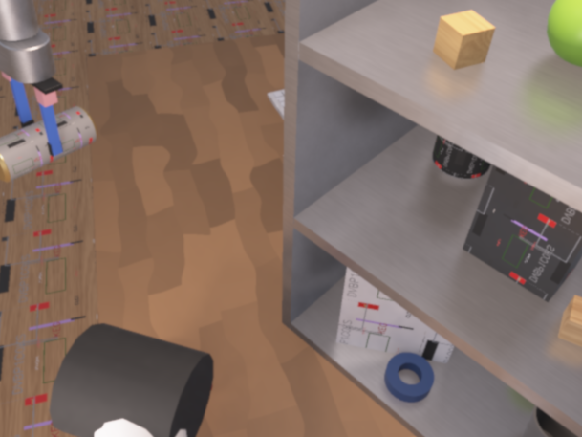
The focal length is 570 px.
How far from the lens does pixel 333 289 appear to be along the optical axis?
0.88 metres

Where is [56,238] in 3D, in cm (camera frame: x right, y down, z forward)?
(-73.3, 6.3, 178.2)

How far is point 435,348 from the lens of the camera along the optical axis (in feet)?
2.55

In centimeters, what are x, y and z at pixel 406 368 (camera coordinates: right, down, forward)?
(16.0, 20.8, 79.0)

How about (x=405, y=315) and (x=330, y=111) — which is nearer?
(x=330, y=111)

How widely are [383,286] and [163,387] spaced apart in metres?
0.28

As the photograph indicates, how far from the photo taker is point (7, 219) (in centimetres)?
183.3

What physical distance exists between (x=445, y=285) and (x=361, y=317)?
178 millimetres

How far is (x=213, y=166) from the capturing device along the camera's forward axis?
1.09m

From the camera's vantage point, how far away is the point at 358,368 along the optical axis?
2.598 ft

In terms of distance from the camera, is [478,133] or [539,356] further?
[539,356]

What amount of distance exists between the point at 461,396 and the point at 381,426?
115 mm

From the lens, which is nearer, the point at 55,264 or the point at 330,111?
the point at 330,111

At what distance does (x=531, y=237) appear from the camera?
1.850 ft

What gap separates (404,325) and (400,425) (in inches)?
5.21

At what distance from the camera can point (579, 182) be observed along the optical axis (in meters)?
0.39

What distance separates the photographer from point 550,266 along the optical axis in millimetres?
566
